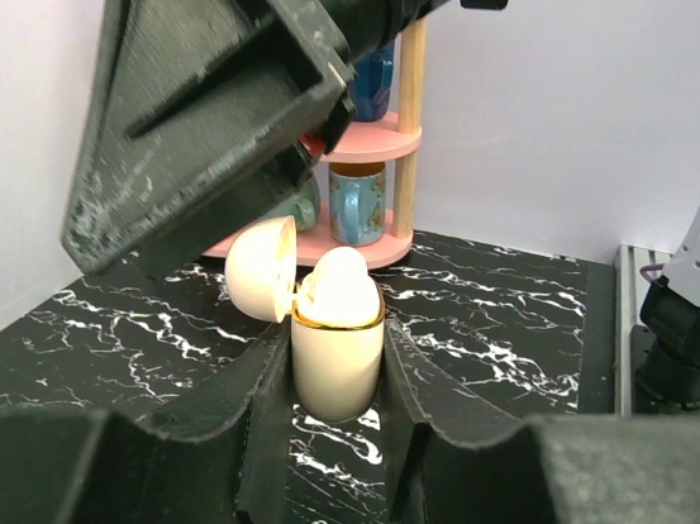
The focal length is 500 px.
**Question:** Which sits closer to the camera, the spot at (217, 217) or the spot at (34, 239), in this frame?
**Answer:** spot at (217, 217)

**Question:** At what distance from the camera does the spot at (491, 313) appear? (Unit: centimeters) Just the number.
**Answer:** 66.8

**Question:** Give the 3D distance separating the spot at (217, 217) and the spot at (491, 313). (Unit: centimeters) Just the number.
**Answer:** 52.1

